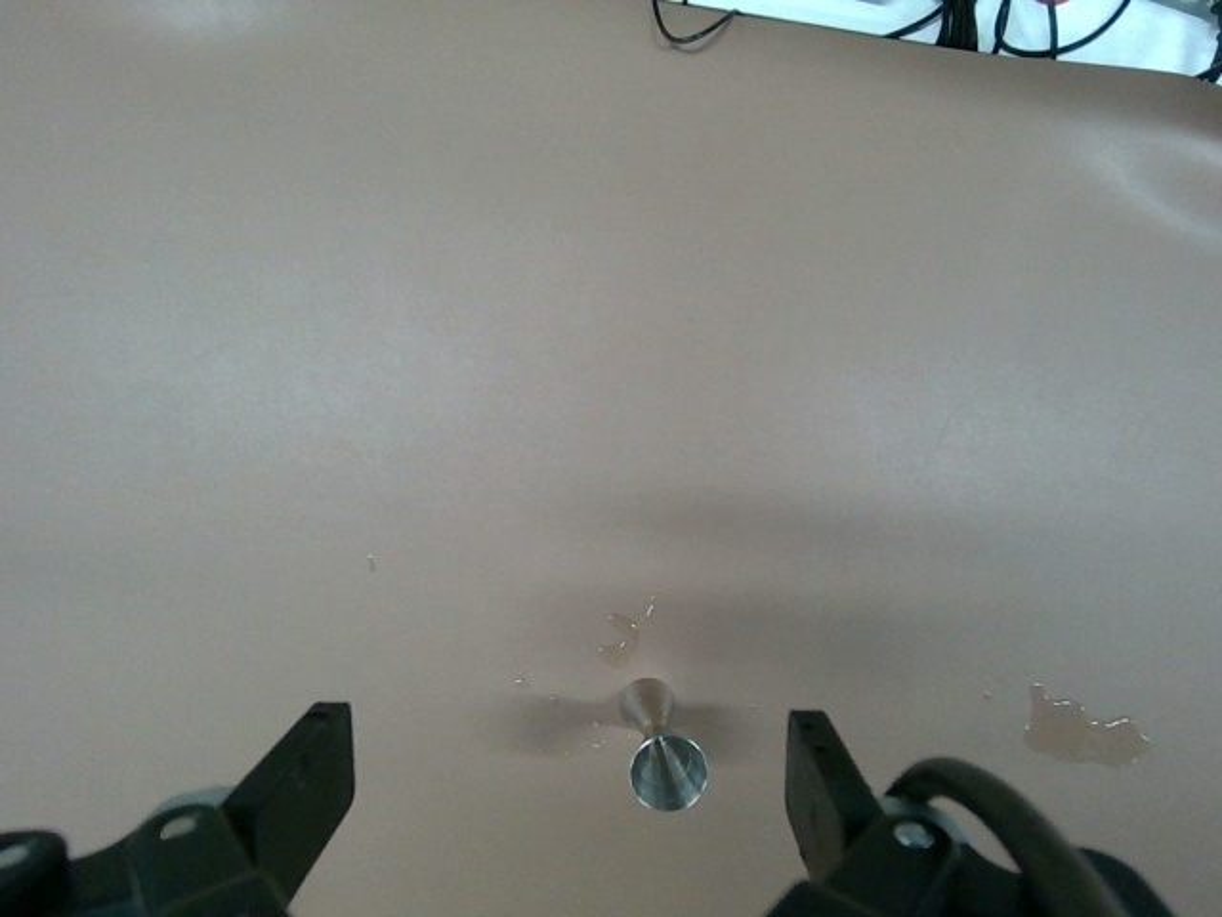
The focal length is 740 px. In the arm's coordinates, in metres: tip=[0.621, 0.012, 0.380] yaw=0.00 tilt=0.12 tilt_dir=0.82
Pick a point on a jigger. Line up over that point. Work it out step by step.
Jigger: pixel (669, 765)
Where the gripper would land: (560, 551)
Gap right in the image ≈ 0.065 m
Gap up in the image ≈ -0.125 m
Image right, in the arm's axes = (cos(yaw), sin(yaw)) = (cos(0.00), sin(0.00)) = (1.000, 0.000)
Image up, in the arm's axes = (-sin(yaw), cos(yaw)) = (0.000, 1.000)
Move = gap right · image right + gap up · image up = 0.065 · (1.000, 0.000) + (-0.125) · (0.000, 1.000) = (0.065, -0.125) m
New position = tip + move = (0.621, 0.012) + (0.065, -0.125) = (0.686, -0.113) m
Distance to move = √(0.065² + (-0.125)²) = 0.141 m
Lined up before moving (within 0.02 m)? 0.141 ≥ 0.02, so no
